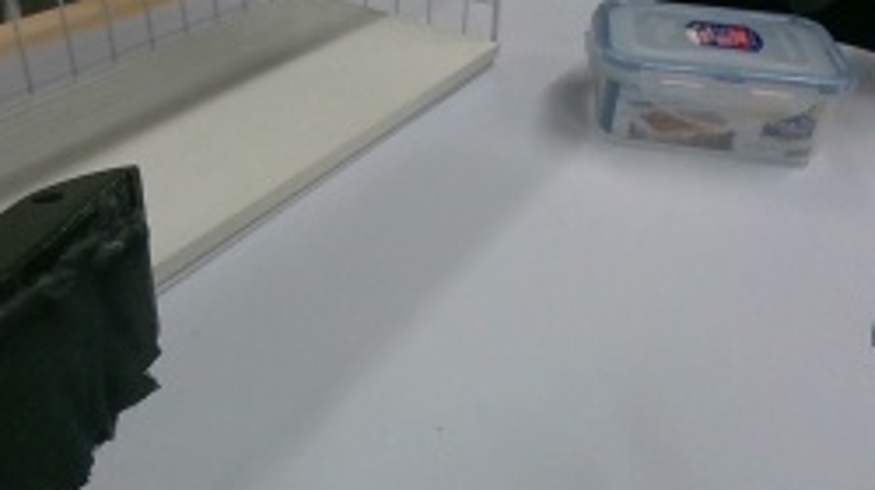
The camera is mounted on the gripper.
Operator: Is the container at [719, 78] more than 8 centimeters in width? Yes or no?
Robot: yes
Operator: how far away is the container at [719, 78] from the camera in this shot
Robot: about 0.366 meters
